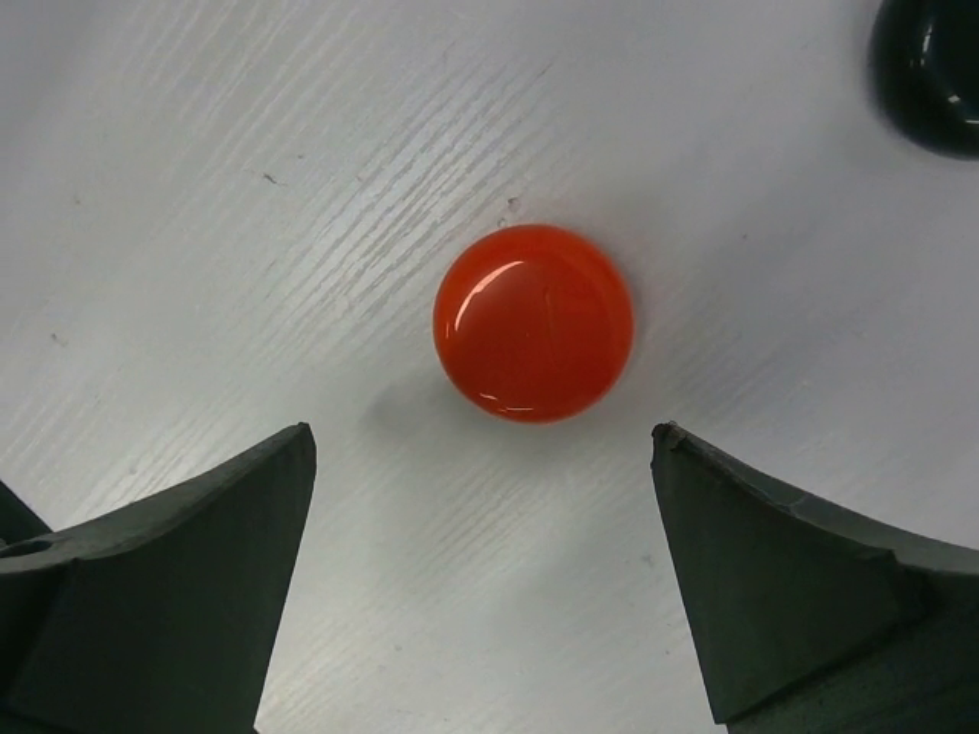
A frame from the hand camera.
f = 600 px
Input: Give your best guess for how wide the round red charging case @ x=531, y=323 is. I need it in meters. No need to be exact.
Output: 0.05 meters
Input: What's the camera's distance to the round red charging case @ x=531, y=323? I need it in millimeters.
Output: 140 millimeters
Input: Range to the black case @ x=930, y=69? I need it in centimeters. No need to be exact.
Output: 12 centimeters
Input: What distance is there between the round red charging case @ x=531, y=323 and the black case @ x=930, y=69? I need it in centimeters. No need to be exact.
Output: 9 centimeters
